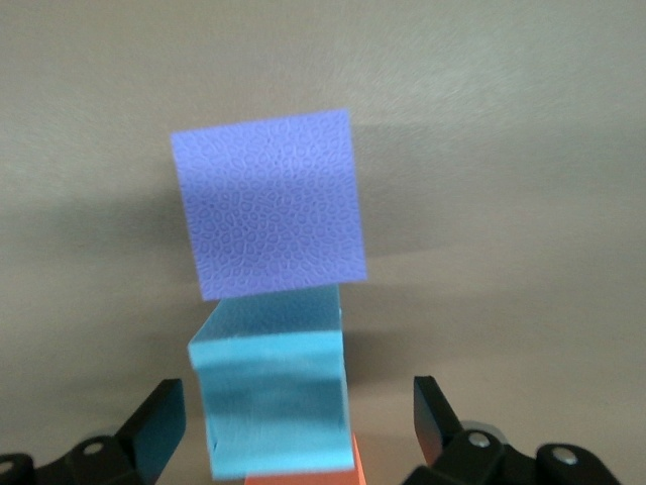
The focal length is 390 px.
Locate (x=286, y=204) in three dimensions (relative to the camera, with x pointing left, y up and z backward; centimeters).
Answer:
(1.3, 1.3, -13.2)

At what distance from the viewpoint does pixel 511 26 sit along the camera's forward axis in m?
0.18

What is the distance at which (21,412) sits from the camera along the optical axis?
0.705 ft

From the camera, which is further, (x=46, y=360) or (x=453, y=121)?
(x=46, y=360)

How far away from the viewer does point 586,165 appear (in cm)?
19.1

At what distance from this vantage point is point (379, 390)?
217mm

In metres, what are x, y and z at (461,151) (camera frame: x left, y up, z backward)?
(-0.066, 0.045, -0.188)

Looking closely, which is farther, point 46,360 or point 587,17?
point 46,360

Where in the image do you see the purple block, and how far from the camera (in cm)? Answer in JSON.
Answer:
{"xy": [267, 205], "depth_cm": 13.2}

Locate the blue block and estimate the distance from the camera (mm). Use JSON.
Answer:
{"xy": [274, 405], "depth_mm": 125}

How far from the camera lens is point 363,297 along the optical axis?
0.20m

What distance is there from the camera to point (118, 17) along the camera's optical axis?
17.1 centimetres

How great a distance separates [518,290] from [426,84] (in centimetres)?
11.5

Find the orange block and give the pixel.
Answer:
[304, 477]

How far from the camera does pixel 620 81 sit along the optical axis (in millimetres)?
182

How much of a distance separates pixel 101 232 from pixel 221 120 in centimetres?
8.2

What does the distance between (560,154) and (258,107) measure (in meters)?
0.15

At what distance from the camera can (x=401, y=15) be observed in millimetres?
174

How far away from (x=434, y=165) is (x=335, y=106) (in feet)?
0.18

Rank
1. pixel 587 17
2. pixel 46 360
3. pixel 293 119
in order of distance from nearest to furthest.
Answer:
pixel 293 119 → pixel 587 17 → pixel 46 360
